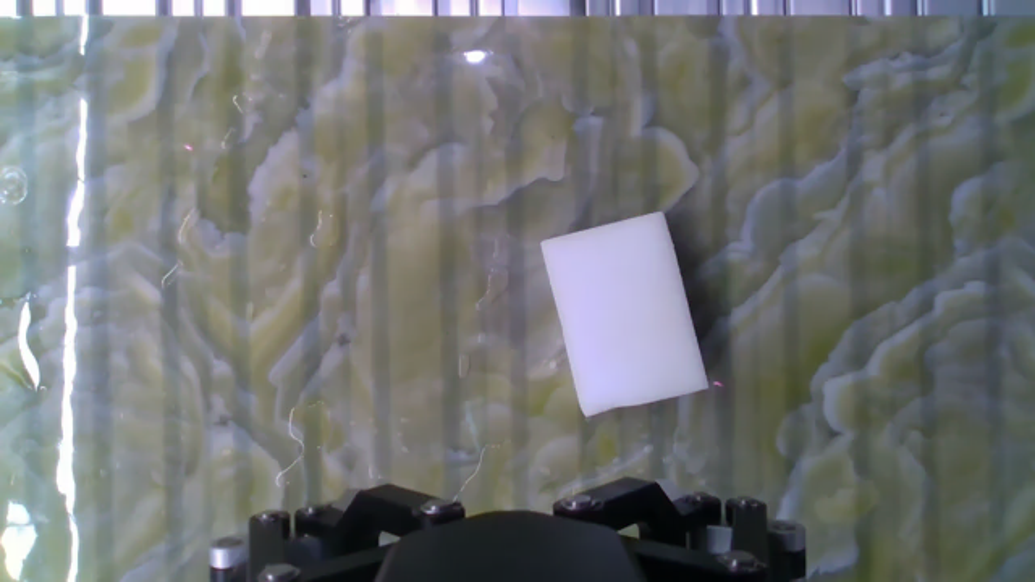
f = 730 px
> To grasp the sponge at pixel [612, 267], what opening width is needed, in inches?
2.6 in
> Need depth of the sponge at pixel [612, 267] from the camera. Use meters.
0.383 m
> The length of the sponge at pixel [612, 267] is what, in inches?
3.7 in
